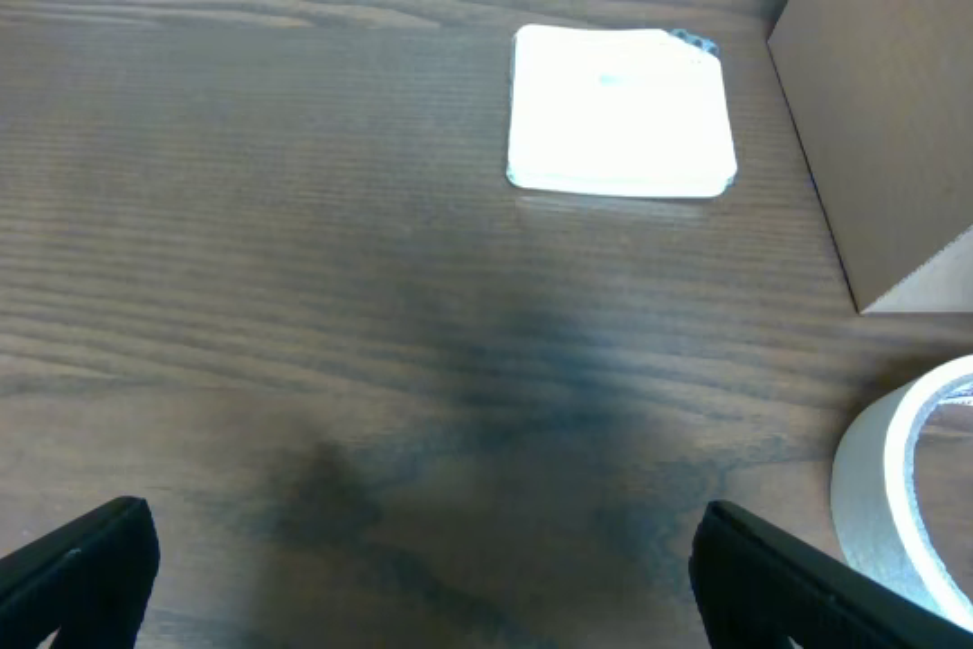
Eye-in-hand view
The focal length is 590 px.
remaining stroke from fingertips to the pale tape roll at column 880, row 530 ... 1.4 inches
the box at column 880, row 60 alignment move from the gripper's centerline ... right by 5.7 inches, then up by 2.6 inches
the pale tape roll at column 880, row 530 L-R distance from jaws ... right by 4.5 inches
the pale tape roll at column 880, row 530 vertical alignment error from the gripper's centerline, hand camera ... down by 1.4 inches
